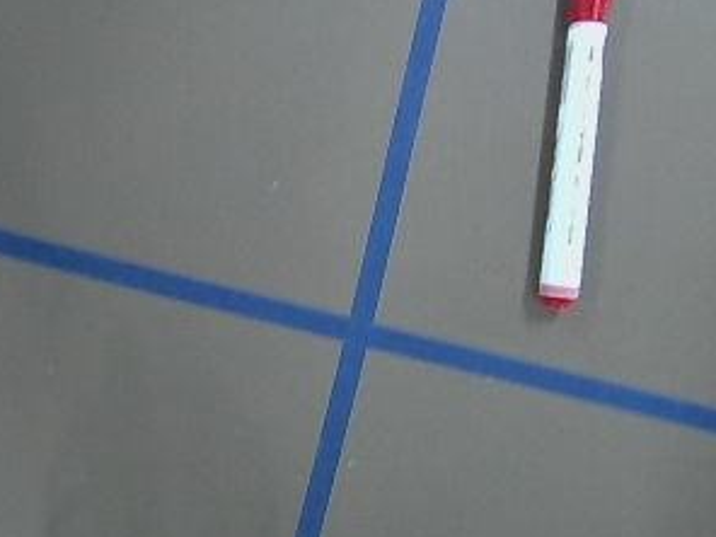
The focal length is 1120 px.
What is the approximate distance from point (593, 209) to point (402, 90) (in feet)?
0.308

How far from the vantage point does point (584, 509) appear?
48.0 cm

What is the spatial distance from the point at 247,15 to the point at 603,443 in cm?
23.0

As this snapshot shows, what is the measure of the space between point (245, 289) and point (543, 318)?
4.88 inches

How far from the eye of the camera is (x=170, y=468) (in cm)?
44.6

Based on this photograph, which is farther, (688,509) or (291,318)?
(688,509)

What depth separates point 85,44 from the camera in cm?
43.6

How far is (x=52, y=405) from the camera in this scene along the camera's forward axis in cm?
43.6

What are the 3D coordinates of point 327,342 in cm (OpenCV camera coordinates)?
(-1.3, 3.0, 45.7)

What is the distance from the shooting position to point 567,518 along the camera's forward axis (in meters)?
0.478

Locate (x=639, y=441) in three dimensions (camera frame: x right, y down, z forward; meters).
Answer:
(0.116, 0.072, 0.484)

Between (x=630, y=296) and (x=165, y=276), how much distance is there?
7.60 inches

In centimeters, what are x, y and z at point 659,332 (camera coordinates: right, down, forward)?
(12.4, 2.7, 48.4)

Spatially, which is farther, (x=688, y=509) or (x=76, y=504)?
(x=688, y=509)

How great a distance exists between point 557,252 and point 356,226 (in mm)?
81

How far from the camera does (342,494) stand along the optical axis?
460 mm

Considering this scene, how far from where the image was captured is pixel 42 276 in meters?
0.434

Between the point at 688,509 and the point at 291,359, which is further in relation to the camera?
the point at 688,509

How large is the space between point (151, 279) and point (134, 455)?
71mm

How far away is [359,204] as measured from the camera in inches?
18.05

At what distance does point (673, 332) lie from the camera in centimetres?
48.6
